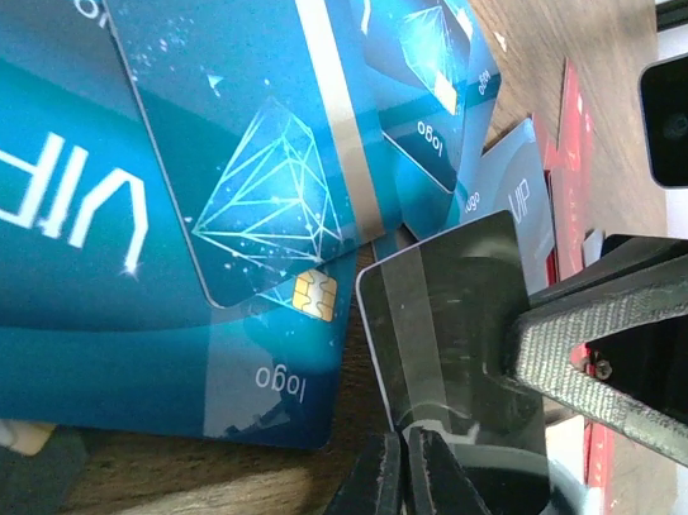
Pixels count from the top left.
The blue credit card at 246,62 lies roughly 3.0 in from the fingertips.
